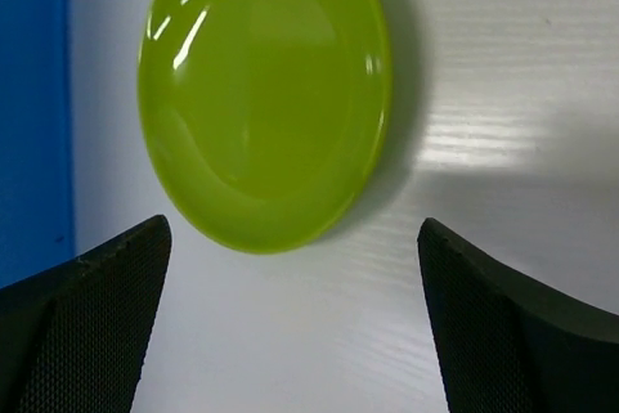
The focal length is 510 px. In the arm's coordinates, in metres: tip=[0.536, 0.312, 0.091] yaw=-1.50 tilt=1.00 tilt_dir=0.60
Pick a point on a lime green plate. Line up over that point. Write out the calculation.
Lime green plate: pixel (261, 76)
Where the gripper would land: (402, 203)
Error right in the image ≈ -0.067 m
Error up in the image ≈ 0.054 m
Image right, in the arm's axes = (cos(yaw), sin(yaw)) = (cos(-1.50), sin(-1.50)) = (0.071, -0.997)
Image up, in the arm's axes = (-sin(yaw), cos(yaw)) = (0.997, 0.071)
Move = error right × image right + error up × image up = -0.067 × (0.071, -0.997) + 0.054 × (0.997, 0.071) = (0.049, 0.071) m
Goal = tip + move = (0.536, 0.312) + (0.049, 0.071) = (0.585, 0.383) m
Distance to move = √(0.049² + 0.071²) = 0.086 m
Lined up already (within 0.02 m)? 0.086 ≥ 0.02, so no
